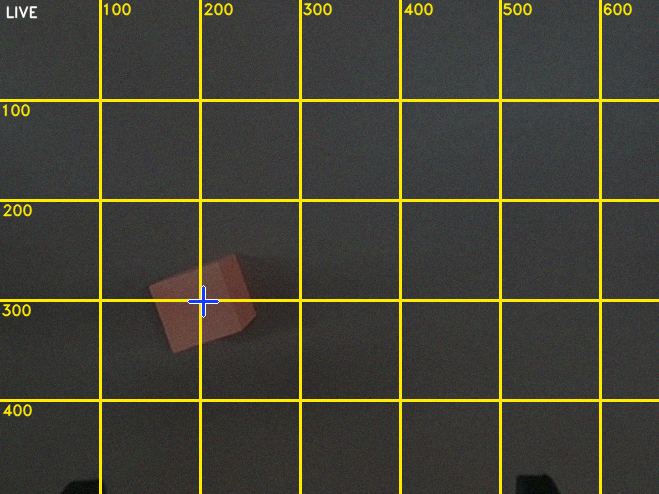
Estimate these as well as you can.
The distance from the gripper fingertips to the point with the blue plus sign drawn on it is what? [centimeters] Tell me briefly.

41.3 cm, roughly.

